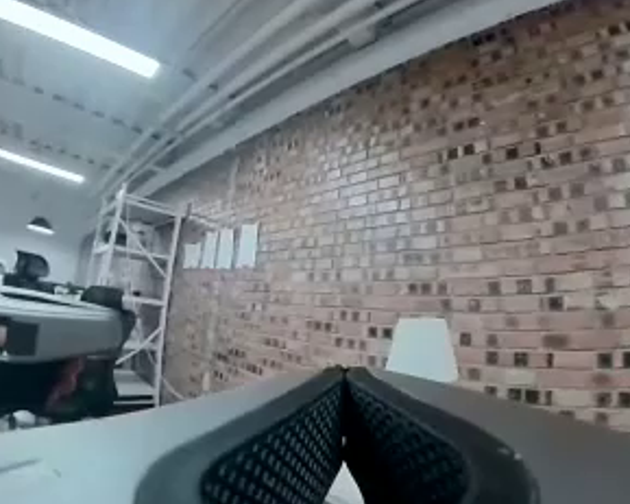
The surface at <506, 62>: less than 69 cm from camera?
no
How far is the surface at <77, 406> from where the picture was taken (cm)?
~151.6 cm
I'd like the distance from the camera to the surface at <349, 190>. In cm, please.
~161.5 cm
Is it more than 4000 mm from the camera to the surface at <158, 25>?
no
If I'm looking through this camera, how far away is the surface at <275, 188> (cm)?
~208.0 cm
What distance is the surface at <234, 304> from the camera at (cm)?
~218.9 cm
